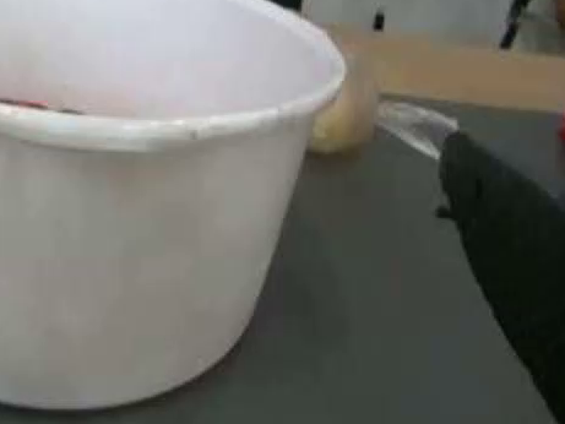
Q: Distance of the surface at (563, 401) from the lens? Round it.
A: ~0.11 m
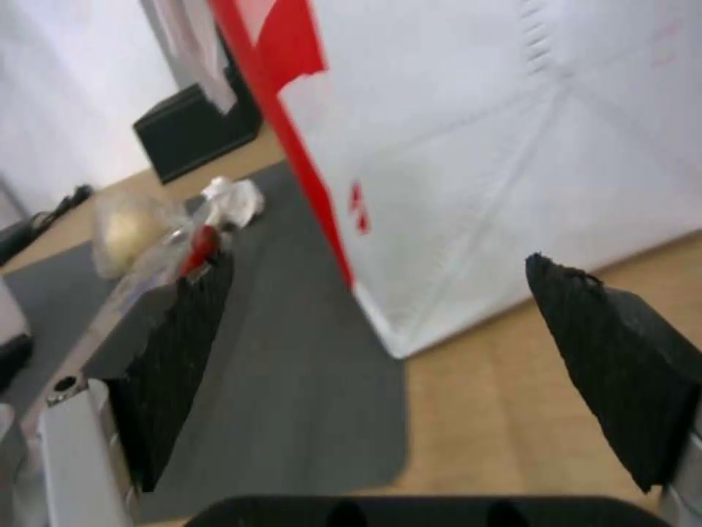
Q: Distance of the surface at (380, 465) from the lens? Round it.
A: ~0.18 m
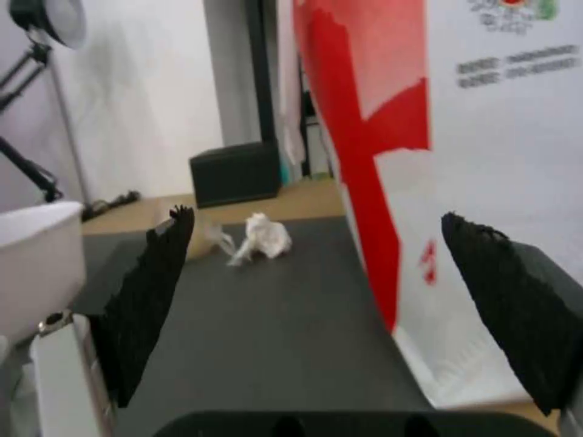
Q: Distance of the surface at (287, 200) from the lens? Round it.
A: ~0.71 m
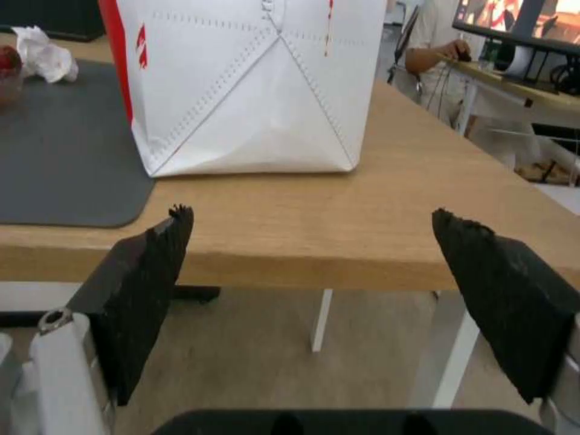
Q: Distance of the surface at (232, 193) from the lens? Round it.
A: ~0.25 m
